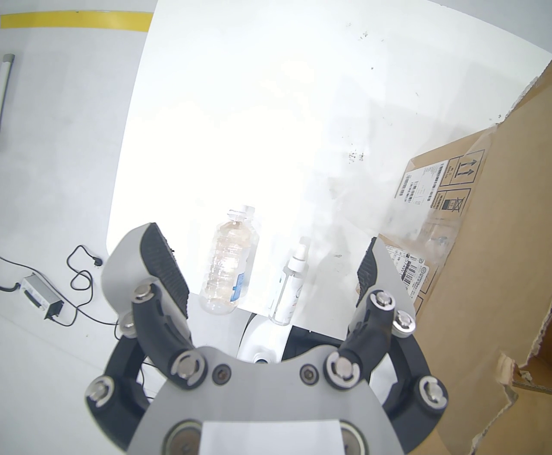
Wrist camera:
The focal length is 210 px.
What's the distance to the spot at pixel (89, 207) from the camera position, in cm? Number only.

104.0

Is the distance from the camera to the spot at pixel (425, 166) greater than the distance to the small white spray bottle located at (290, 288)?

nope

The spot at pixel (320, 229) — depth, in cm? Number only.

35.3

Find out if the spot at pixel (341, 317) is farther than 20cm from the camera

yep

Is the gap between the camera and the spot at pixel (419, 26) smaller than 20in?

yep

